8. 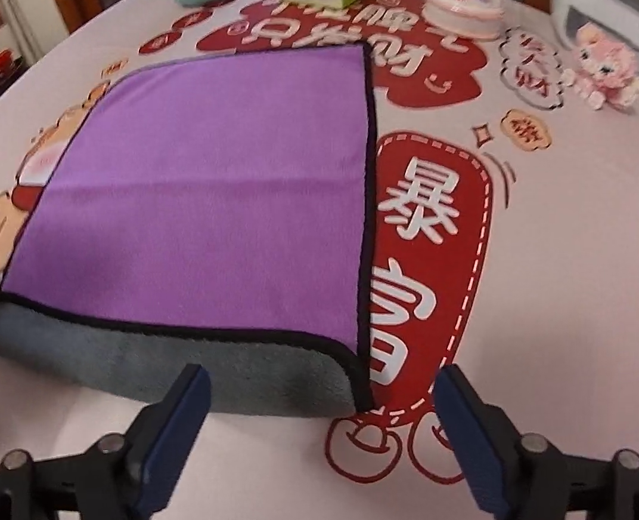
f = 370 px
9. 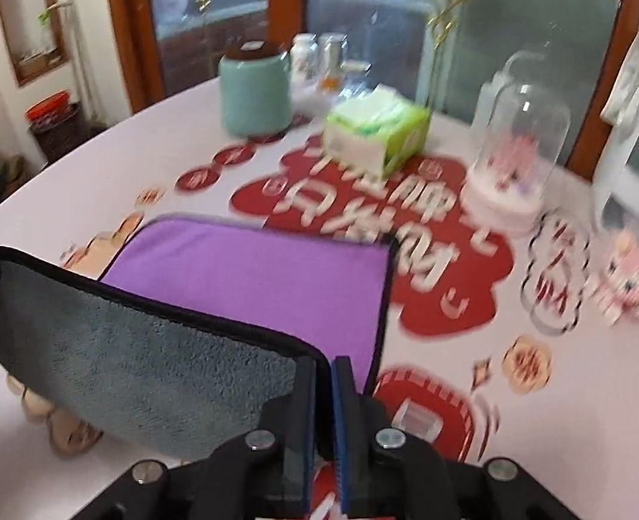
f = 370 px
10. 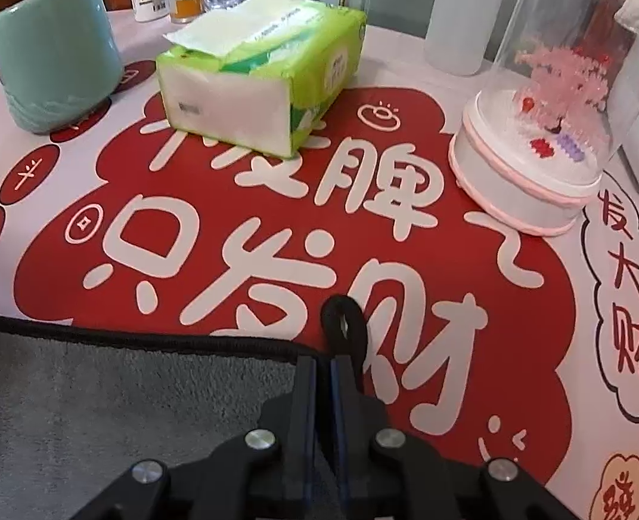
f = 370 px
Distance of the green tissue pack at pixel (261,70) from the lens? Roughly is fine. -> The green tissue pack at pixel (261,70) sits 18 cm from the camera.
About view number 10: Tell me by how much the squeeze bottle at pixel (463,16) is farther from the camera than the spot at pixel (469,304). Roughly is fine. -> The extra depth of the squeeze bottle at pixel (463,16) over the spot at pixel (469,304) is 9 cm.
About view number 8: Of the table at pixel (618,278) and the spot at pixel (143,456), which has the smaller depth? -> The table at pixel (618,278) and the spot at pixel (143,456) differ in depth, and the closer of them is the spot at pixel (143,456).
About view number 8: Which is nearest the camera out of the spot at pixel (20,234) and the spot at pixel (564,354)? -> Out of the spot at pixel (20,234) and the spot at pixel (564,354), closest to the camera is the spot at pixel (564,354).
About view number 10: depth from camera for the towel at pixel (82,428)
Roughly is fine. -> The towel at pixel (82,428) is at a depth of 12 cm.
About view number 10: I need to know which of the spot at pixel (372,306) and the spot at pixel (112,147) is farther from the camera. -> Comparing the spot at pixel (372,306) with the spot at pixel (112,147), the object at greater depth is the spot at pixel (112,147).
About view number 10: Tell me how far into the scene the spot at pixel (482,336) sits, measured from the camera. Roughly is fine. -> The camera is separated from the spot at pixel (482,336) by 17 cm.
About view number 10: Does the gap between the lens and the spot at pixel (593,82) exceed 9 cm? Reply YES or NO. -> YES
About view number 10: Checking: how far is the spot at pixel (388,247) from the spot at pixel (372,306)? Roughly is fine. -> The Euclidean distance from the spot at pixel (388,247) to the spot at pixel (372,306) measures 4 cm.
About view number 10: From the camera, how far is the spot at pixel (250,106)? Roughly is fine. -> The spot at pixel (250,106) is at a depth of 19 cm.
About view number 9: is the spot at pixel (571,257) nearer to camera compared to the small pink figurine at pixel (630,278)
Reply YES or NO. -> NO
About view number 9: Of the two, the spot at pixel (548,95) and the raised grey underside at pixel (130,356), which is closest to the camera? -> Measured from the camera, the closer of the spot at pixel (548,95) and the raised grey underside at pixel (130,356) is the raised grey underside at pixel (130,356).
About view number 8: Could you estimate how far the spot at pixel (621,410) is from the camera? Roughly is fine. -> Relative to the camera, the spot at pixel (621,410) sits at a depth of 16 cm.
